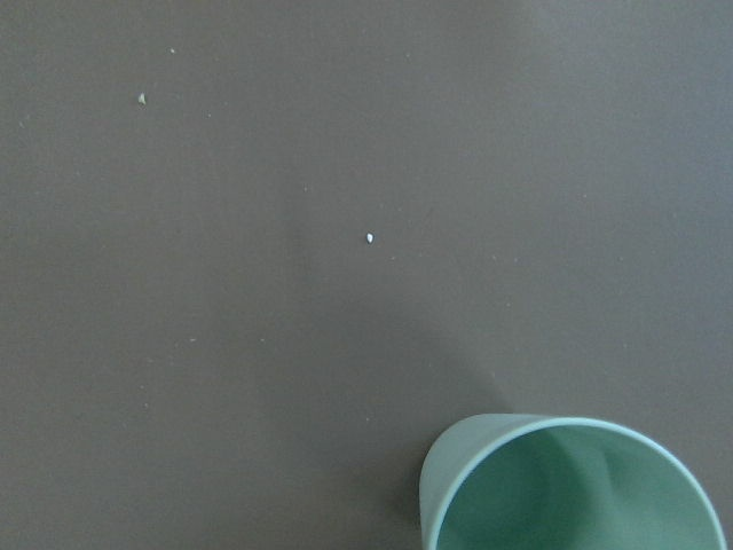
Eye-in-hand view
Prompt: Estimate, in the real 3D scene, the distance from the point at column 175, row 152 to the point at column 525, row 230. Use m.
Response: 0.152 m.

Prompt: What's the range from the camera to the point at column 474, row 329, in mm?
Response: 223 mm.

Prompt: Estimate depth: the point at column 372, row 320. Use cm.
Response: 22.1 cm.

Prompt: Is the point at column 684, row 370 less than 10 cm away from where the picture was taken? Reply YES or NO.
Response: NO.

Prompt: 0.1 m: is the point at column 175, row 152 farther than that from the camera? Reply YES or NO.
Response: YES.

